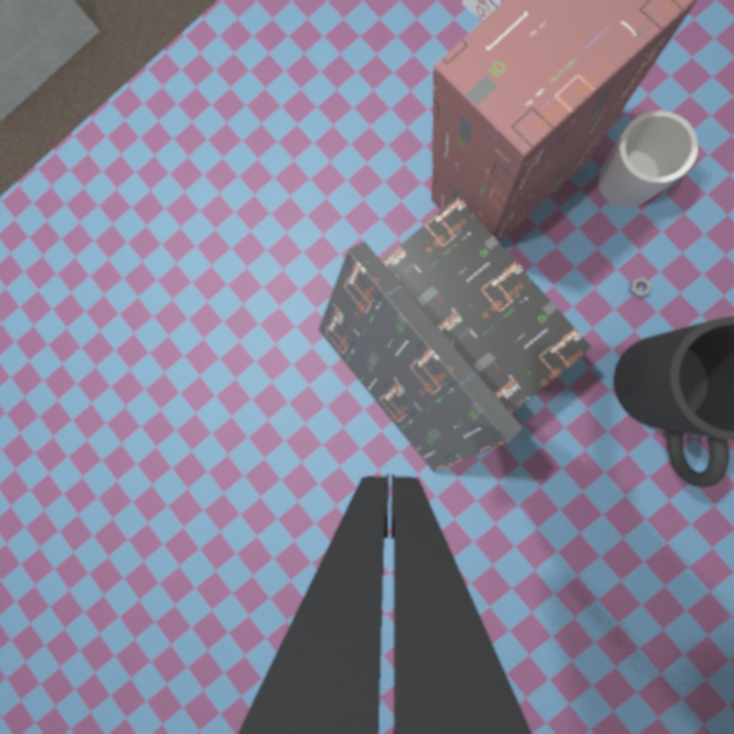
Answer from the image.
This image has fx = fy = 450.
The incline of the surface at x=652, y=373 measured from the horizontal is 90°.
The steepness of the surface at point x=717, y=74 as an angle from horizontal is 0°.
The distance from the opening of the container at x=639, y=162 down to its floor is 4 cm.
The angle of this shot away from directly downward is 9°.
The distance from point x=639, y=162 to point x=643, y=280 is 9 cm.
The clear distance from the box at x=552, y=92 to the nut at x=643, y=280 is 9 cm.
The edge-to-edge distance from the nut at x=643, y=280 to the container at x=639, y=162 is 6 cm.
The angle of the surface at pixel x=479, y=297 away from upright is 90°.
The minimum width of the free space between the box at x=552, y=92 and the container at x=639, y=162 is 1 cm.
